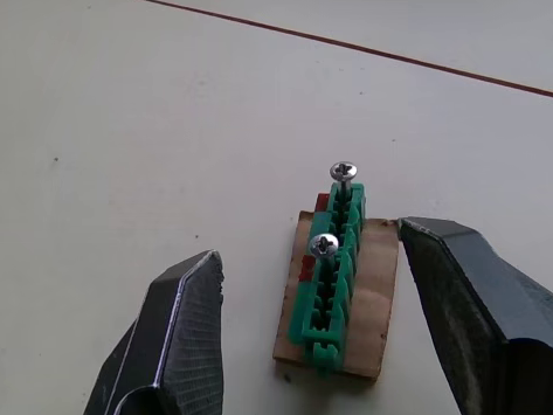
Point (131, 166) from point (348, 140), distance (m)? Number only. 0.068
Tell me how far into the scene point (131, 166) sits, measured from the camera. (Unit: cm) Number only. 14.4
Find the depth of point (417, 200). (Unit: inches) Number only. 4.9
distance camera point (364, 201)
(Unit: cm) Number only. 12.0
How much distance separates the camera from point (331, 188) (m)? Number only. 0.124
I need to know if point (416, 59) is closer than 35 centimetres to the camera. yep
